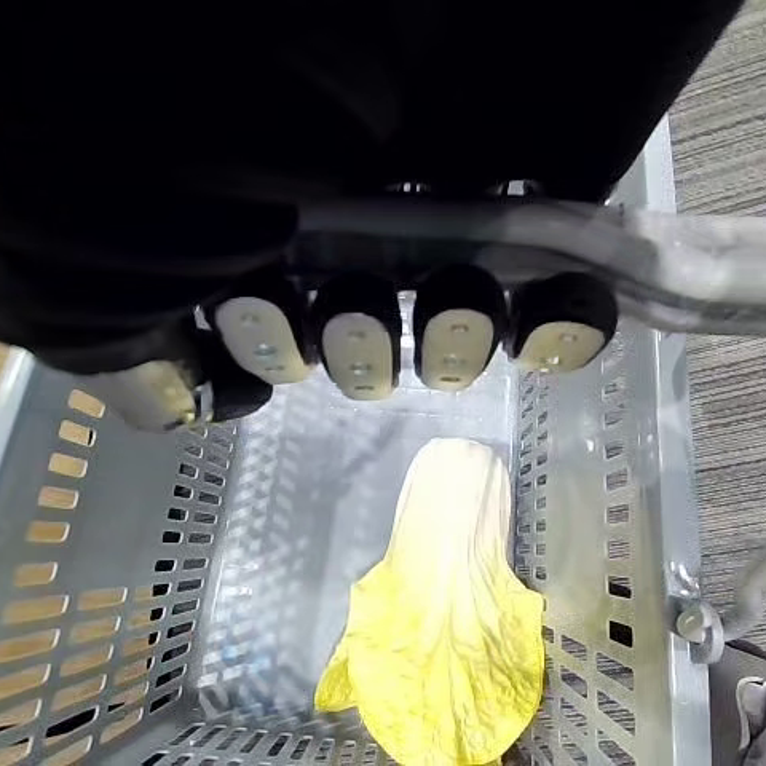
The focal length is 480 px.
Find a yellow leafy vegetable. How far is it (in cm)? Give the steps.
Position in the image: (438, 655)
Edges: (364, 576), (539, 638)
Apparent size = √((539 - 364)² + (638 - 576)²) = 186 px
True size ≈ 10.7 cm
Distance = focal length × true size / apparent size = 480 × 10.7 / 186 = 27.6 cm
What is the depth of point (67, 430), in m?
0.218
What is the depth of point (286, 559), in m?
0.344
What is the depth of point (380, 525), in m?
0.341
